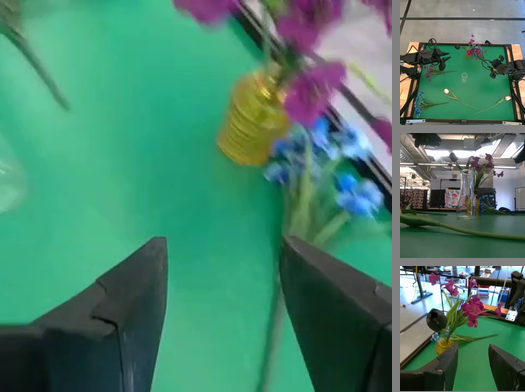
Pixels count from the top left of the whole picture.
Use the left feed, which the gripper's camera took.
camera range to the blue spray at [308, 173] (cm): 37
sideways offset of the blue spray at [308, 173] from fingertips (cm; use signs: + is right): 11
